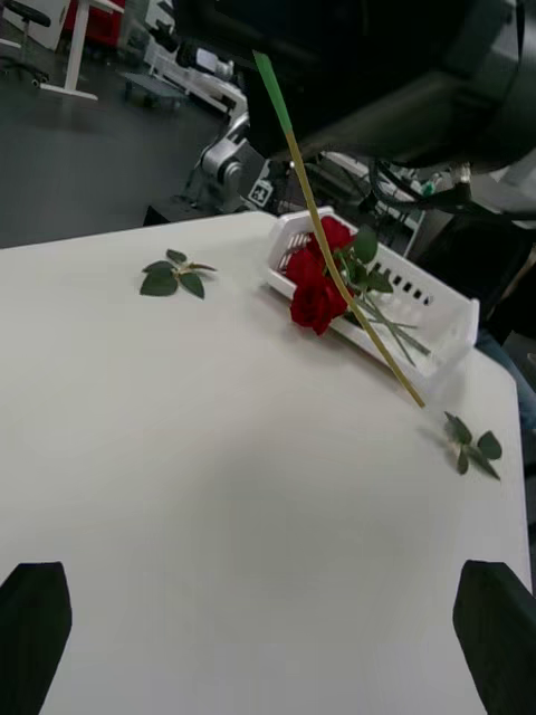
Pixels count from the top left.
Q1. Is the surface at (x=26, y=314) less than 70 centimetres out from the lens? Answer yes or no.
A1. yes

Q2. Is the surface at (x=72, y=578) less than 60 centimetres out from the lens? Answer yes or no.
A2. yes

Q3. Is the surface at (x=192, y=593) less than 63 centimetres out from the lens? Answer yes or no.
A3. yes

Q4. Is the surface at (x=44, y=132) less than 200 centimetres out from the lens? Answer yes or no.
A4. no

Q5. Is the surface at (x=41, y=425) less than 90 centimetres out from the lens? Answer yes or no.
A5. yes

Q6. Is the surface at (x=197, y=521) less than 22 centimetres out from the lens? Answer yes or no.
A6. no

